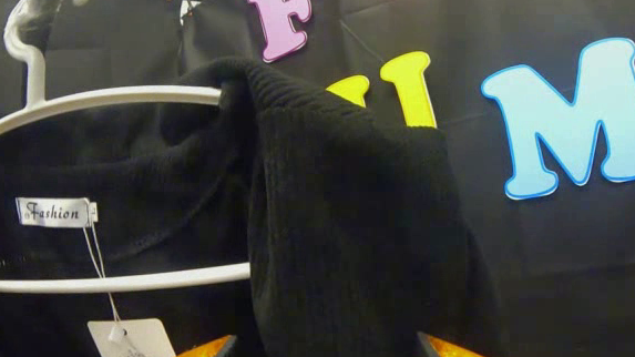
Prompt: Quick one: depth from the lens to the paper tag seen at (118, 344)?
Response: 6.0 inches

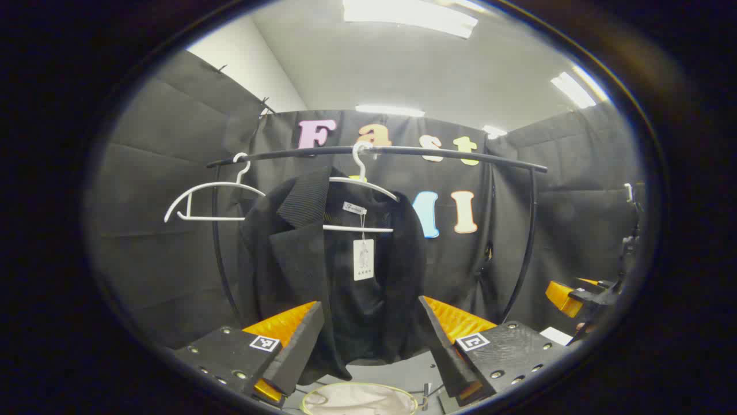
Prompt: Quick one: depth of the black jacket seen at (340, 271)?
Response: 12.5 inches

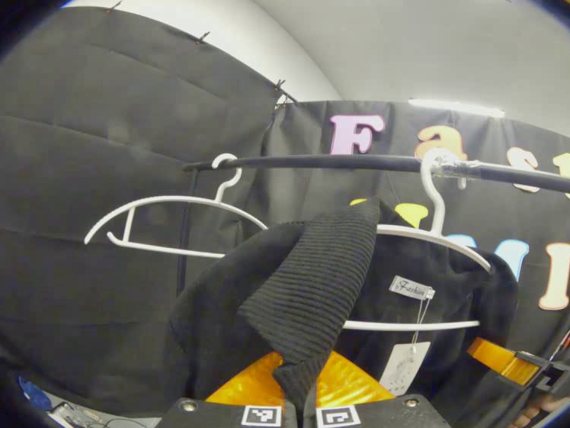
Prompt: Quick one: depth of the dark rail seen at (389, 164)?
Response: 9.3 inches

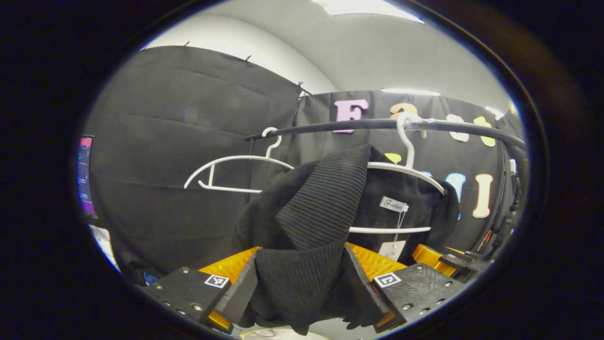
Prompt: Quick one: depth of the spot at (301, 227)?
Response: 4.3 inches

